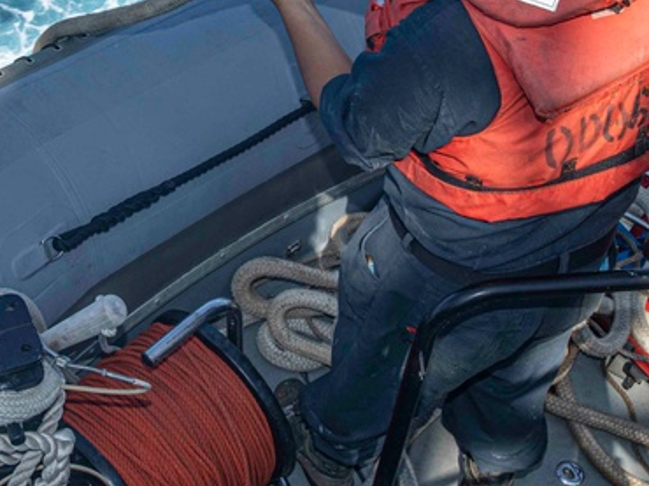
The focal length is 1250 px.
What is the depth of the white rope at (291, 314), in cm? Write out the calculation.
Edges: (285, 258), (285, 371)
True size ≈ 28.1 cm
Size in pixels = 371 − 258 = 113 px
Distance from the camera = focal length × true size ÷ size in pixels = 1250 × 28.1 ÷ 113 = 310.8 cm
